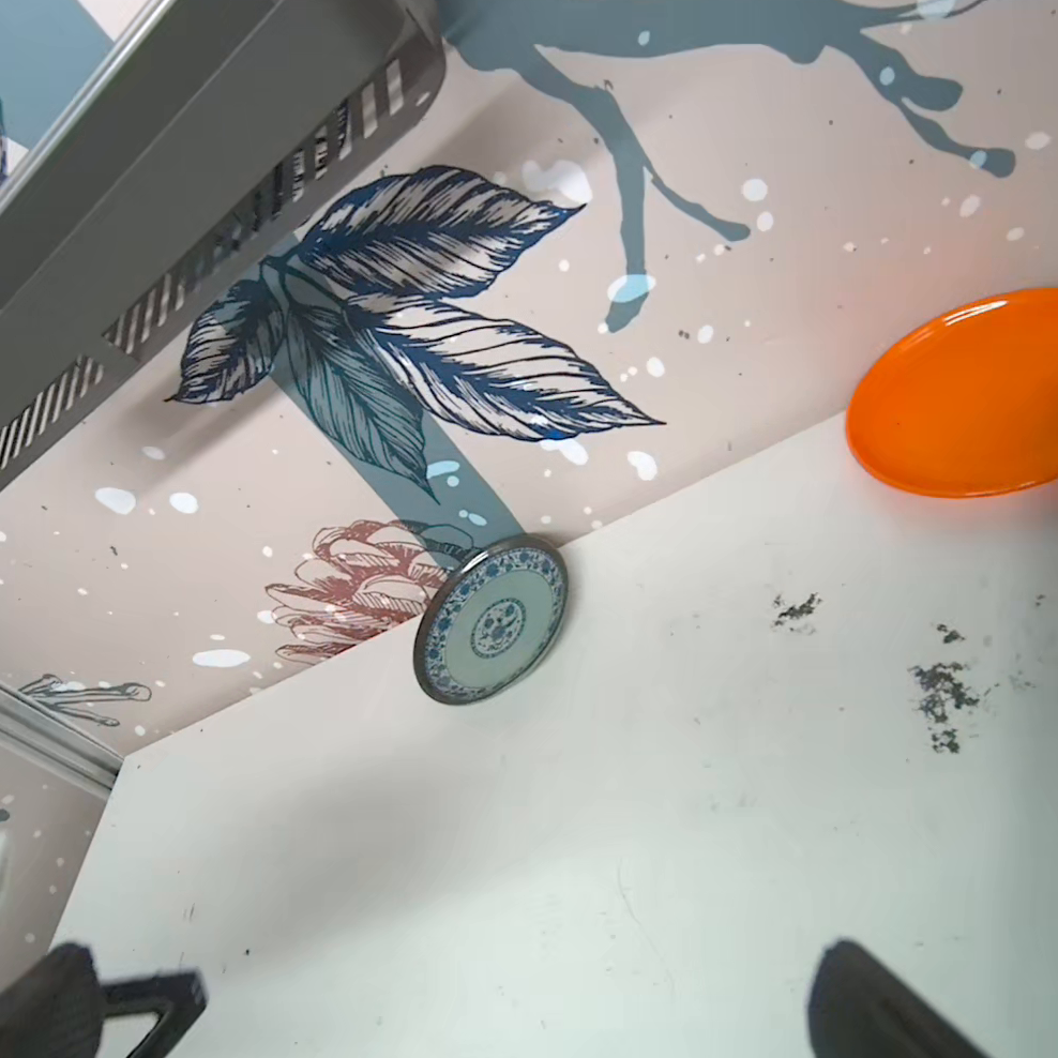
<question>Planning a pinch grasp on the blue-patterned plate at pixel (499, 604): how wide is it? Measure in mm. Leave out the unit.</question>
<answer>150</answer>
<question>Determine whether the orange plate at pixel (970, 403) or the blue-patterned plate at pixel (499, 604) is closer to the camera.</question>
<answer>orange plate</answer>
